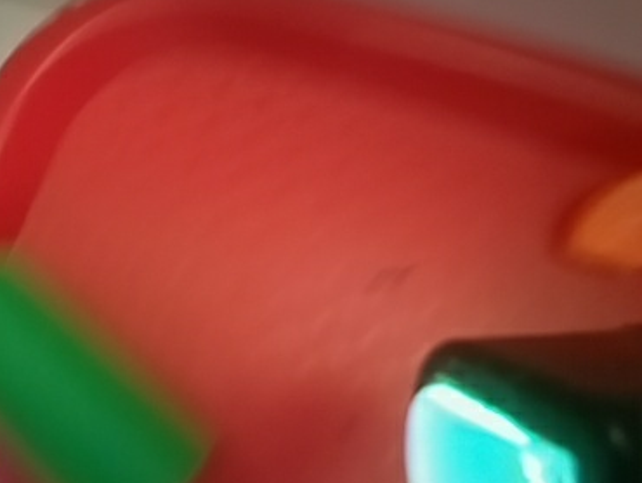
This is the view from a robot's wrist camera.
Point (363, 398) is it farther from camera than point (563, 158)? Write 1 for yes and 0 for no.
0
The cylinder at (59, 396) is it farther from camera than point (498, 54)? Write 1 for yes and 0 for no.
0
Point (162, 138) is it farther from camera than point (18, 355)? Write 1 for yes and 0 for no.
1
